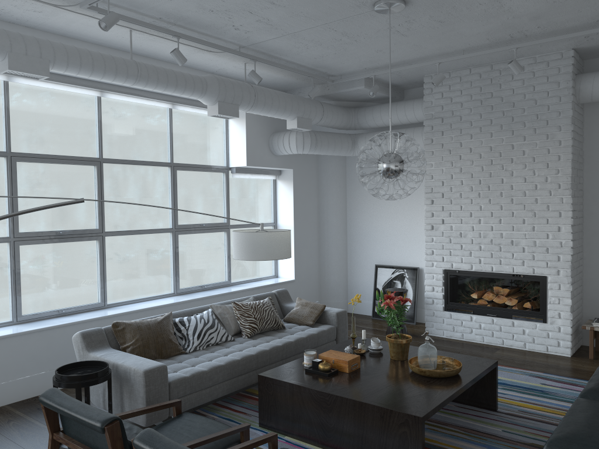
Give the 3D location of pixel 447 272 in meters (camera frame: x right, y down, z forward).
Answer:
(1.80, 0.58, 6.28)

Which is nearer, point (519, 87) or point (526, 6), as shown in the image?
point (526, 6)

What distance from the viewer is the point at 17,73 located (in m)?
3.89

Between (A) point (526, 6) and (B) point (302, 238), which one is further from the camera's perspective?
(B) point (302, 238)

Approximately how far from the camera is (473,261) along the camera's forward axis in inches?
239

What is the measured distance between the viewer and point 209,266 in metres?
26.6

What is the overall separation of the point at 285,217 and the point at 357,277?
1.44 metres

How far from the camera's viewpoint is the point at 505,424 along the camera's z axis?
3814 millimetres

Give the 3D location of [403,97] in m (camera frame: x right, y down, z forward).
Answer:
(1.45, -1.77, 7.20)

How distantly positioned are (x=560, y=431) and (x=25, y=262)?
18379 millimetres

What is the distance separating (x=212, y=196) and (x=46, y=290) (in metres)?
10.4

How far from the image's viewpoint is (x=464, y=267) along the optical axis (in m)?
6.15

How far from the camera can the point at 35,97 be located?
1961 cm

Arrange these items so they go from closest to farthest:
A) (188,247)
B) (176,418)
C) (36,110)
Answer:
1. (176,418)
2. (36,110)
3. (188,247)

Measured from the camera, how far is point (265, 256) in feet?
11.9

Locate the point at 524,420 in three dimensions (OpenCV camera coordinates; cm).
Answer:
(169, 147, 389)

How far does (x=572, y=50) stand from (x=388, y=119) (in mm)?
2258

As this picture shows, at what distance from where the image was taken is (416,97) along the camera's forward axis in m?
7.08

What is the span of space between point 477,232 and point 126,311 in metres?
3.98

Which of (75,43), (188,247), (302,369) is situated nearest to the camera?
(302,369)

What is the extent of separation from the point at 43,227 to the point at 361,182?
58.3ft

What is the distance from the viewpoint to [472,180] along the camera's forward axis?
19.8 feet
